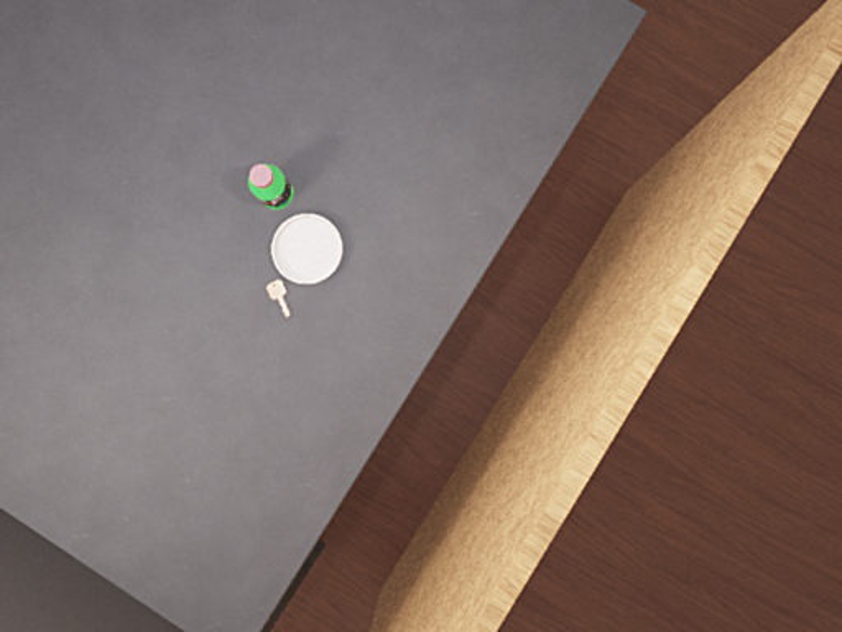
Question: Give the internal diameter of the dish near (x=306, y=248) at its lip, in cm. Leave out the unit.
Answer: 10

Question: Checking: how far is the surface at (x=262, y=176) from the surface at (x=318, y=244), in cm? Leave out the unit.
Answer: 14

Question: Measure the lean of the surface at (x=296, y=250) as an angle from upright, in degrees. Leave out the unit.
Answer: 90

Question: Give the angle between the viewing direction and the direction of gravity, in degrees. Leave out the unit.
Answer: 4

